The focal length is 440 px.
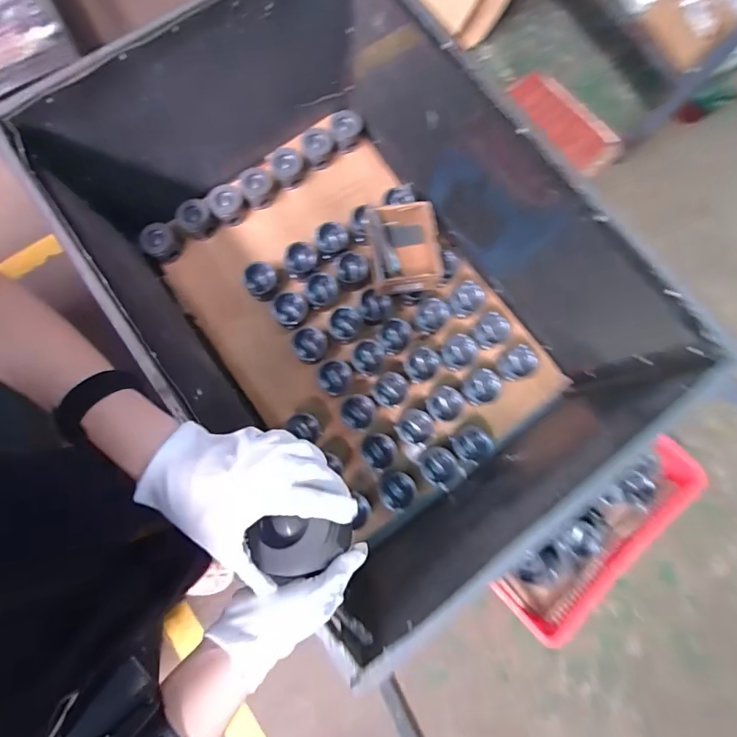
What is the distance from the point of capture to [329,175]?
1.205 metres

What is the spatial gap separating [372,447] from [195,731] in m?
0.771

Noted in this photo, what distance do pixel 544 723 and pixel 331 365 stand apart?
3.422ft

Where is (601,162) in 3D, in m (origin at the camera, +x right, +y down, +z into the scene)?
(0.528, -0.471, 0.994)

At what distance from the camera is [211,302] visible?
1.126 metres

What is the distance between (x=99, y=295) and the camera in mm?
675

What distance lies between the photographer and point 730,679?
4.298 feet

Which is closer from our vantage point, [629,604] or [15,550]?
[15,550]

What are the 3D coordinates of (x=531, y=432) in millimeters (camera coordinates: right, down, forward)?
(393, 151, 1098)

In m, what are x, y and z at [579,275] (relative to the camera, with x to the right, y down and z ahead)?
(0.511, -0.229, 1.083)

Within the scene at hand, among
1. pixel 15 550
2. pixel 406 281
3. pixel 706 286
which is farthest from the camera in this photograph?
pixel 706 286

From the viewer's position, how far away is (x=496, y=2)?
1.416 meters

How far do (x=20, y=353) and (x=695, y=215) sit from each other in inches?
72.50

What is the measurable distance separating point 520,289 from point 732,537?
0.953 metres

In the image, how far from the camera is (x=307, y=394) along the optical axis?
1161 millimetres

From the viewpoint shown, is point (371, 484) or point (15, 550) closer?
point (15, 550)

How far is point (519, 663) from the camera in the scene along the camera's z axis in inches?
48.34

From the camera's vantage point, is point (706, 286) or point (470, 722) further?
point (706, 286)

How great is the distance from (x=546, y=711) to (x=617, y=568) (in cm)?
40.1

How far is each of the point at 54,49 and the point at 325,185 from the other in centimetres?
83.5

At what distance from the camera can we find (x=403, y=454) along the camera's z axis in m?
1.098

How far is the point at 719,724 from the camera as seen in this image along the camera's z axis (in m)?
1.254

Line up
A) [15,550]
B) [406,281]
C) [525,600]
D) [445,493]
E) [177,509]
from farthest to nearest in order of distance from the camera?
[525,600], [445,493], [406,281], [15,550], [177,509]
